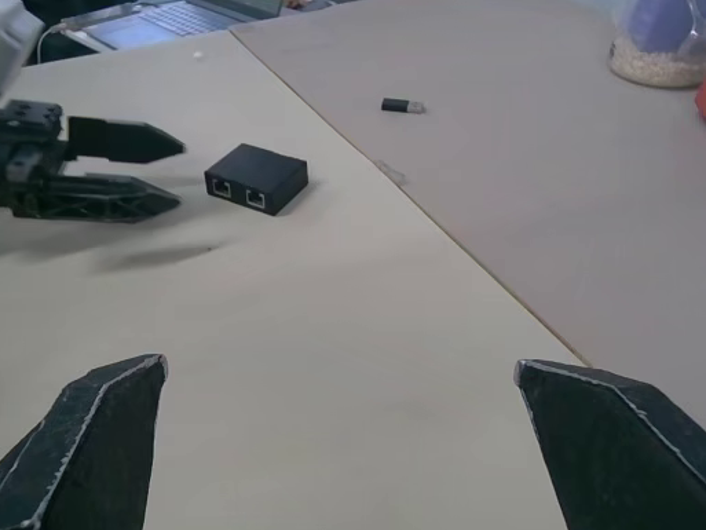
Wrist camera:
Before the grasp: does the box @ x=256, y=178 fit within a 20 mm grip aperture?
no

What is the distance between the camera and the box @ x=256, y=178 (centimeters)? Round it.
35

